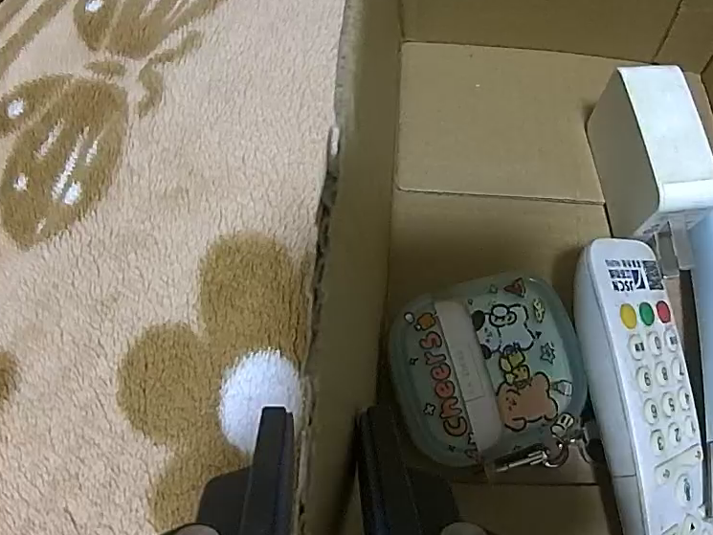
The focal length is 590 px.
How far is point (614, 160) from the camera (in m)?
0.177
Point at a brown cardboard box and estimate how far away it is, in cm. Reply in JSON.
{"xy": [498, 1], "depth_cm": 19.4}
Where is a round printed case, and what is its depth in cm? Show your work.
Pixel: (486, 365)
Opposite edges: (470, 281), (505, 460)
Apparent size = √((505 - 470)² + (460 - 281)²) = 182 px
Actual size ≈ 5.3 cm
Distance = focal length × actual size / apparent size = 590 × 5.3 / 182 = 17.2 cm
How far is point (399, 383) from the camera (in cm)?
16.4
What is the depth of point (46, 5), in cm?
30.8
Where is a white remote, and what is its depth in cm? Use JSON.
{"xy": [635, 365], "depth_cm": 14.9}
